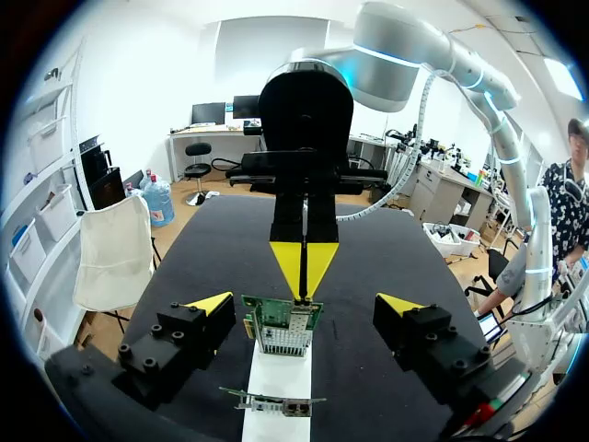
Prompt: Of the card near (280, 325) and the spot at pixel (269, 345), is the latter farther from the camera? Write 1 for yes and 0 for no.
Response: 1

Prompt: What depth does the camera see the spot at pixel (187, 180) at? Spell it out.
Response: Two hundred forty-two centimetres

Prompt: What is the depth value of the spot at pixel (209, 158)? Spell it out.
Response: Two hundred seventy-two centimetres

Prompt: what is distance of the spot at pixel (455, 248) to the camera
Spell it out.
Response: One hundred fifty-one centimetres

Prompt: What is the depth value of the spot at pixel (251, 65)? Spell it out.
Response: Two hundred four centimetres

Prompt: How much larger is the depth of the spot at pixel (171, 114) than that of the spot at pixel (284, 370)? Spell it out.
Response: One hundred sixty-six centimetres

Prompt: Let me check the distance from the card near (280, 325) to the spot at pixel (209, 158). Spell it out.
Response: Three hundred eighteen centimetres

